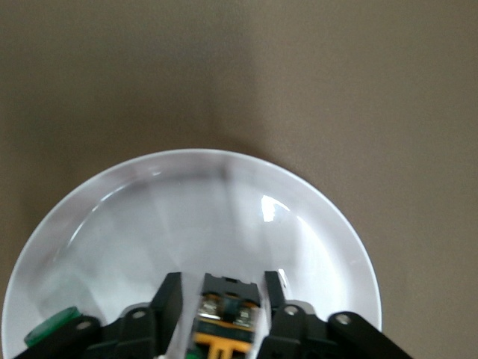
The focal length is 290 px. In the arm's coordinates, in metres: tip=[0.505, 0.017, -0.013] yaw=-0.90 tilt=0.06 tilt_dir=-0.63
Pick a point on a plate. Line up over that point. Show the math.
Plate: at (193, 212)
Spot straight below the gripper: (221, 286)
Error right in the picture ≈ -0.013 m
Error up in the picture ≈ 0.045 m
Picture right, in the arm's axes = (cos(yaw), sin(yaw)) = (cos(-0.90), sin(-0.90)) = (0.622, -0.783)
Picture up, in the arm's axes = (-sin(yaw), cos(yaw)) = (0.783, 0.622)
Move = error right × picture right + error up × picture up = -0.013 × (0.622, -0.783) + 0.045 × (0.783, 0.622) = (0.027, 0.038) m
New position = tip + move = (0.505, 0.017) + (0.027, 0.038) = (0.532, 0.055) m
Length of the move = √(0.027² + 0.038²) = 0.047 m
Already lined up (within 0.02 m)? 0.047 ≥ 0.02, so no
